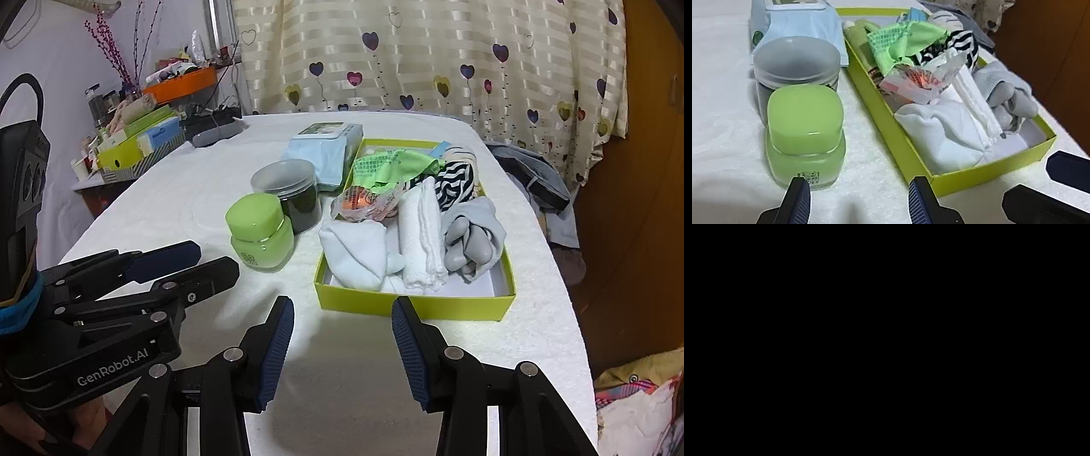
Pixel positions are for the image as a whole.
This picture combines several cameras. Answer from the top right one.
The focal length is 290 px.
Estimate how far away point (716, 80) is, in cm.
27.8
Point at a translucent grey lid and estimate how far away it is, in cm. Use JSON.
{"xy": [796, 65], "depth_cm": 21.5}
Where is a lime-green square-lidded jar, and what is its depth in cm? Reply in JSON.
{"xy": [806, 136], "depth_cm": 16.2}
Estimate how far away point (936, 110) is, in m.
0.185
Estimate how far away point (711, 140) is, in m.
0.218
